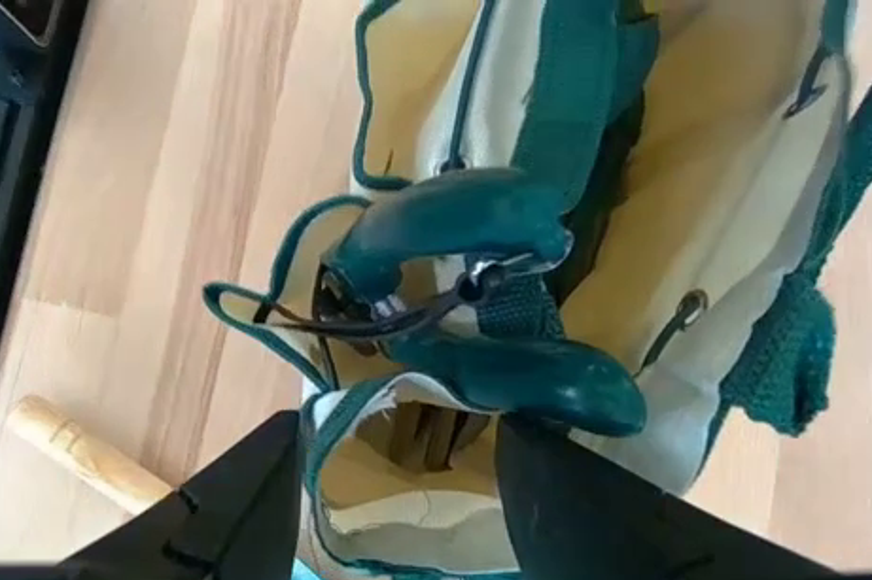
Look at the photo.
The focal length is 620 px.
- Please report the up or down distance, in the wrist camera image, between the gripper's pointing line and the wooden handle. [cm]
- Around 6.7 cm down, I think.
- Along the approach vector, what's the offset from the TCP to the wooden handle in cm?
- The wooden handle: 10.8 cm.
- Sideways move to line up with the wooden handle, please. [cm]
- Approximately 11.5 cm left.
